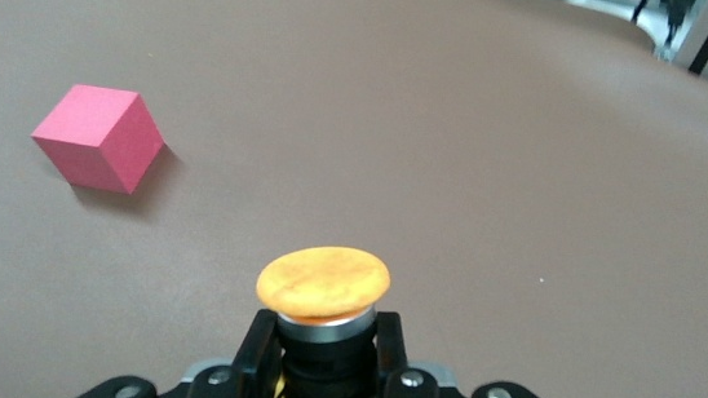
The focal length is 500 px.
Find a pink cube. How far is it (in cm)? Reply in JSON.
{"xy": [100, 137], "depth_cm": 36.0}
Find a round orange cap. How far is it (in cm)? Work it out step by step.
Pixel: (324, 282)
Edges: (256, 285), (389, 285)
Size in the image = 389 − 256 = 133 px
Actual size ≈ 3.7 cm
Depth = focal length × actual size / size in the image = 500 × 3.7 / 133 = 13.9 cm
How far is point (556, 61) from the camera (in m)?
0.475
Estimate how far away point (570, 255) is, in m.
0.346
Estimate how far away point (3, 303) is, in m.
0.346
